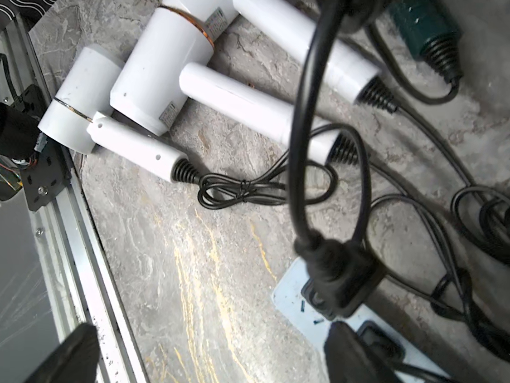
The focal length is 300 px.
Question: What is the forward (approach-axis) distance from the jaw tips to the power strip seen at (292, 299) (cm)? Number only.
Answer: 11.5

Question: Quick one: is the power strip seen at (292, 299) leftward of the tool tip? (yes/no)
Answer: No

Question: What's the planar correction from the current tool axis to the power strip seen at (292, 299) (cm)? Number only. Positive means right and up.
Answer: [6.2, -11.2]

